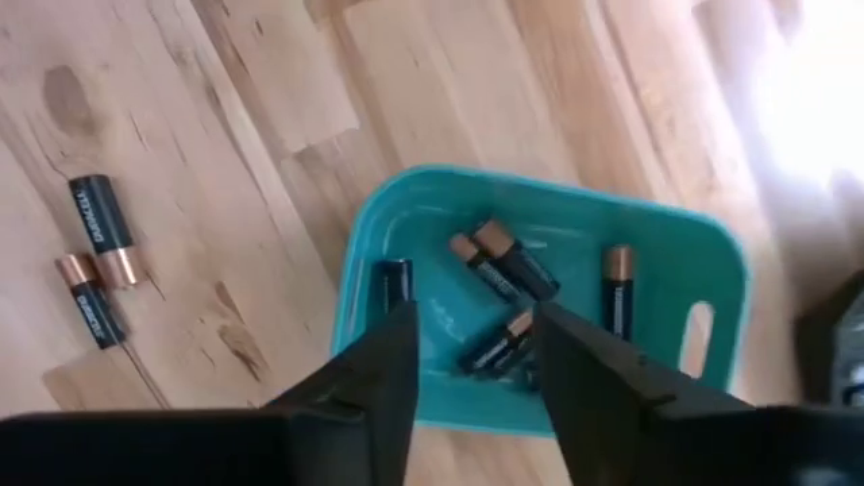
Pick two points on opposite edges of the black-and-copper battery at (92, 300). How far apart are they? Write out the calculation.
Physical span ≈ 4.3 cm
Endpoints: (69, 253), (114, 344)
Span in the image = √((114 - 69)² + (344 - 253)²) = 102 px
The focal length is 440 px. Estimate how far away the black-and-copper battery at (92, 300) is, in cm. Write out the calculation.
Distance = focal length · physical span / span in the image = 440 · 4.3 / 102 = 18.5 cm
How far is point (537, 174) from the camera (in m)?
0.220
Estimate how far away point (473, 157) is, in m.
0.215
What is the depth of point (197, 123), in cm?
19.6
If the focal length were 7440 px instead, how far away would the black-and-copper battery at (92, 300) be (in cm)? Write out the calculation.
Distance = focal length · physical span / span in the image = 7440 · 4.3 / 102 = 313.6 cm
